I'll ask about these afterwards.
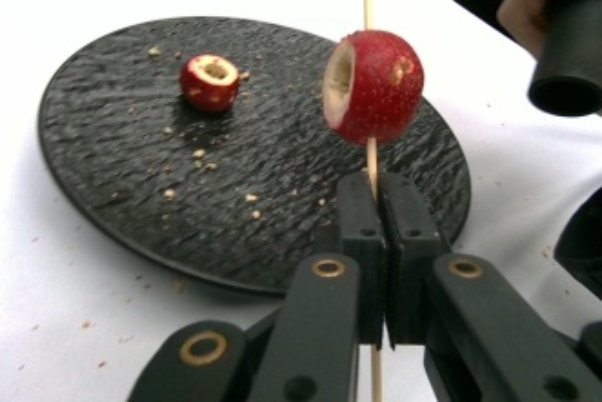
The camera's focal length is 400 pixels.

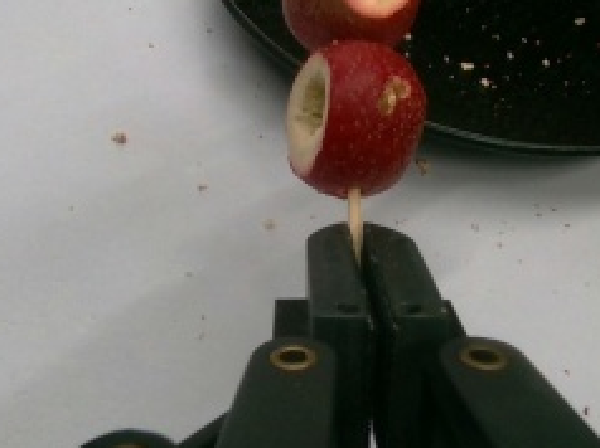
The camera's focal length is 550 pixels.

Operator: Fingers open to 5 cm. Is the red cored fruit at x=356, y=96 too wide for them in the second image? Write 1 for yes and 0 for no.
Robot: 0
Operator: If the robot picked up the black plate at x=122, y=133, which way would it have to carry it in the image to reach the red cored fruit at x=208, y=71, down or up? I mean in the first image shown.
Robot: up
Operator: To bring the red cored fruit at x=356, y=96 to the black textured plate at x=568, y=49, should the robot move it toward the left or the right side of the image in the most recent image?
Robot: right
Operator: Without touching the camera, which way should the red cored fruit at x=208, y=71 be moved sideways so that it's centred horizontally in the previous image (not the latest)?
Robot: right
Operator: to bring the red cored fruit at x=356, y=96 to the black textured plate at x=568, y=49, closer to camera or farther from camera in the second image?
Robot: farther
